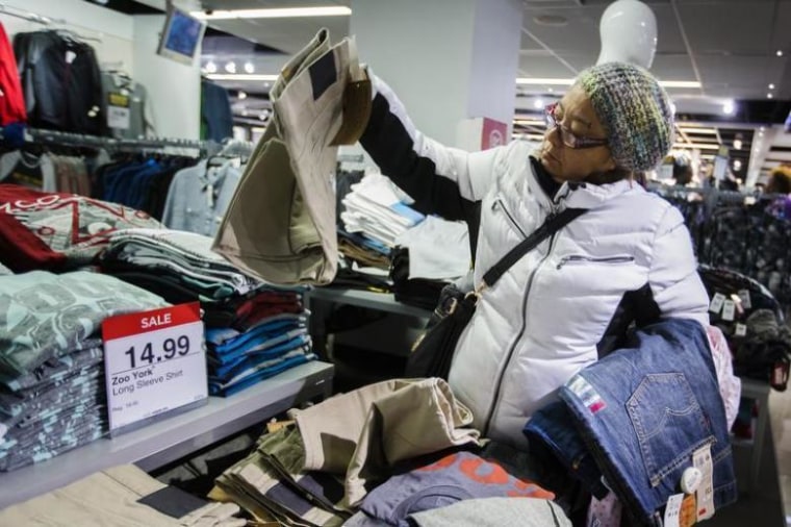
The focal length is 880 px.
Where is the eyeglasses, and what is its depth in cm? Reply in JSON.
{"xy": [568, 133], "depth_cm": 182.5}
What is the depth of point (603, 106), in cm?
176.8
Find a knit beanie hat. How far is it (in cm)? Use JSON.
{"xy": [631, 113], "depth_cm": 176.5}
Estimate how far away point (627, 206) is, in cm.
182.6
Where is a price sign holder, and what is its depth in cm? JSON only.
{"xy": [154, 366], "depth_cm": 172.5}
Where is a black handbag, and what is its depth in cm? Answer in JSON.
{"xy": [464, 306], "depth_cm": 193.6}
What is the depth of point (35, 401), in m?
1.571
